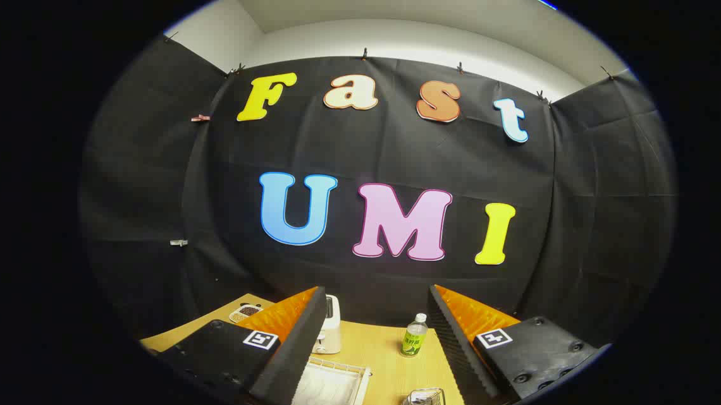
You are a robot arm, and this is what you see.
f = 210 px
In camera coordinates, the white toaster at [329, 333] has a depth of 43 cm.
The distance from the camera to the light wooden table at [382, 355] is 47 cm.
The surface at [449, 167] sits 71 cm from the camera.
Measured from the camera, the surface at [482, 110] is 69 cm away.
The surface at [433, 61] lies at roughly 71 cm from the camera.
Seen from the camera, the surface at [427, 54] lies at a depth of 71 cm.
